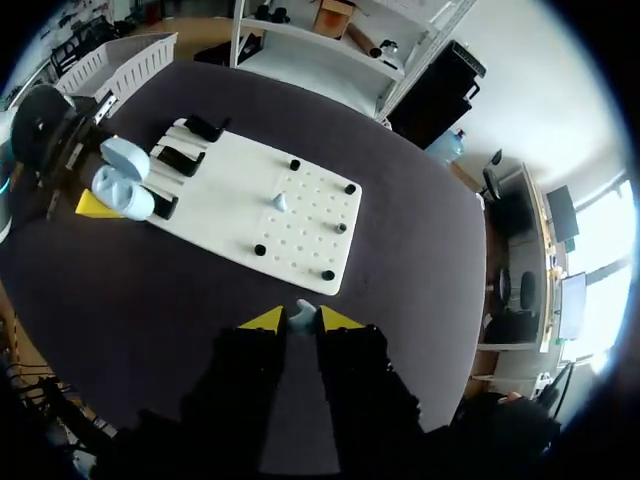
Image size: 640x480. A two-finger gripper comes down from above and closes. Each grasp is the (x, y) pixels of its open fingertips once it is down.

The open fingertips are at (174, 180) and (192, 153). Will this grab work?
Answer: Yes

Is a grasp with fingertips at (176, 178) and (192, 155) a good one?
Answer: Yes

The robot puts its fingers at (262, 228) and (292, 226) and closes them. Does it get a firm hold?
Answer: No

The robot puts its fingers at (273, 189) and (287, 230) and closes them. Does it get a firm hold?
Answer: Yes

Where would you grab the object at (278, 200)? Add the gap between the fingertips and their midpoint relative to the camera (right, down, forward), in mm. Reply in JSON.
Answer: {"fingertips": [[261, 210], [291, 210]], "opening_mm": 34, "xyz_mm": [-35, -26, 237]}

